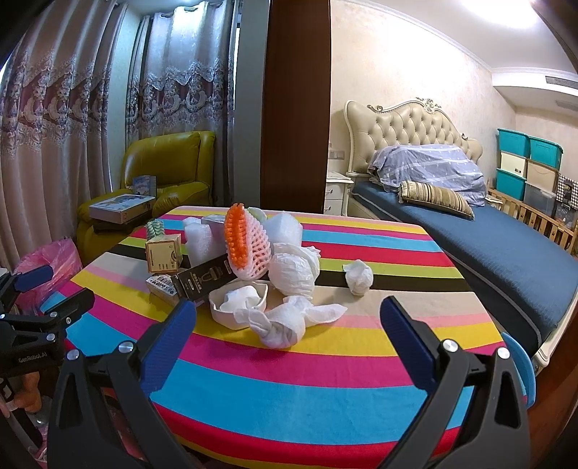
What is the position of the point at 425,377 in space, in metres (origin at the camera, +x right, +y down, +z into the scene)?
(0.052, 0.053, 0.060)

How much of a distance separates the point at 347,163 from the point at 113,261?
2.071 metres

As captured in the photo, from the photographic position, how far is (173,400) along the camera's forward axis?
157 millimetres

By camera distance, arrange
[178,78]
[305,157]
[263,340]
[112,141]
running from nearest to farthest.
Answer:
[263,340]
[305,157]
[112,141]
[178,78]

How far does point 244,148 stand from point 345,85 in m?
1.186

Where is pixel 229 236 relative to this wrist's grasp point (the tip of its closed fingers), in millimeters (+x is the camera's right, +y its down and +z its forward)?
(-67, -38, 115)

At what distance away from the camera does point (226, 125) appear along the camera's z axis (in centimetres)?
166.0

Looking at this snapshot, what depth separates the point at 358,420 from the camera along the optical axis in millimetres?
149

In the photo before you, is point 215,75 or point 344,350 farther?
point 215,75

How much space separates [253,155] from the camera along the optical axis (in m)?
1.612

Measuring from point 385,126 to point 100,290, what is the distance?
2.339 meters

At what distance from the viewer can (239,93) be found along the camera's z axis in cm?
139.5

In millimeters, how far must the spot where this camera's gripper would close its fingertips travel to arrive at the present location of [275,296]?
200

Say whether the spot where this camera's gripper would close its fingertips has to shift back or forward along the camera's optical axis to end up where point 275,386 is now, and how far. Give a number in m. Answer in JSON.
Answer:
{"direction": "forward", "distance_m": 0.060}

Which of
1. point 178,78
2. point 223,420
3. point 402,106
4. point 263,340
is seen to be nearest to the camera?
point 223,420

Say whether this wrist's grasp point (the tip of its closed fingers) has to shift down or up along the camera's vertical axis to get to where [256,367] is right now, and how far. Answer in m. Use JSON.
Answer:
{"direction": "down", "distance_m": 0.104}

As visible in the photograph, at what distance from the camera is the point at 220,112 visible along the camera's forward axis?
160.3 cm

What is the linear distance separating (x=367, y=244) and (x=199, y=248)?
0.349m

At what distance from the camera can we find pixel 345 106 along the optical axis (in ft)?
5.827

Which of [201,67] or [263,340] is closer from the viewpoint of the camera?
[263,340]

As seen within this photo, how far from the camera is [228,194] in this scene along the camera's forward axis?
190.2cm

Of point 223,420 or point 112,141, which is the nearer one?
point 223,420

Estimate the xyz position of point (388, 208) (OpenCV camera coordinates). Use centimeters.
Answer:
(69.7, -20.3, 144.1)

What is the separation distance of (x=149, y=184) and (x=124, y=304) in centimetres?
134.9

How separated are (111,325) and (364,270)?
15.16 inches

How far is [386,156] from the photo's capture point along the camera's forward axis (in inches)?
63.51

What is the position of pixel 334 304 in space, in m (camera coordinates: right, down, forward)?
(0.061, 0.088, 0.282)
